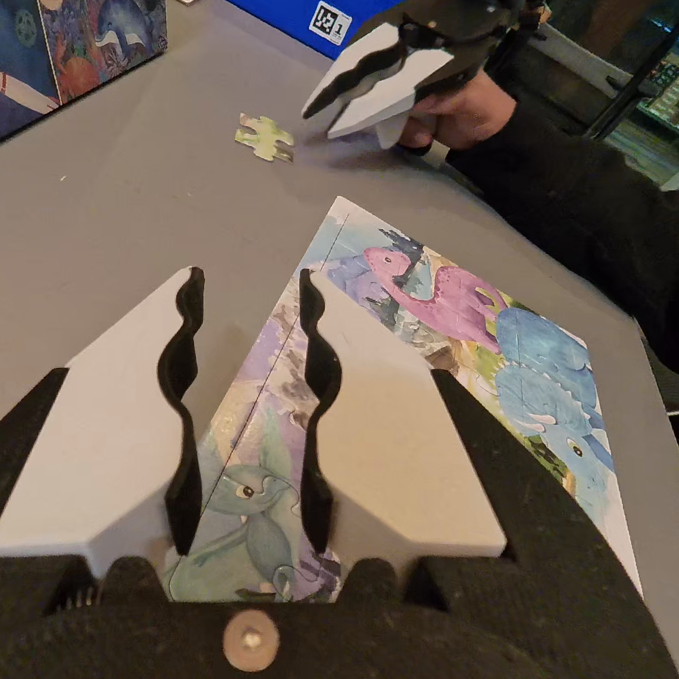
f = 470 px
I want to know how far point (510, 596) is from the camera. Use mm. Along the camera's viewing axis, point (510, 596) is 64 mm out.
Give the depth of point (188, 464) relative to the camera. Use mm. From where the picture was taken, point (188, 464) is about 74 mm away.
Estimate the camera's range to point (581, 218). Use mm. Relative to the camera, point (581, 218) sits at a depth of 440 mm.
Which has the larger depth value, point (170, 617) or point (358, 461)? Of point (170, 617) and point (358, 461), the more distant from the viewpoint is point (358, 461).
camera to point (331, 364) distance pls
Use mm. The camera is separated from point (331, 364) by 101 mm.
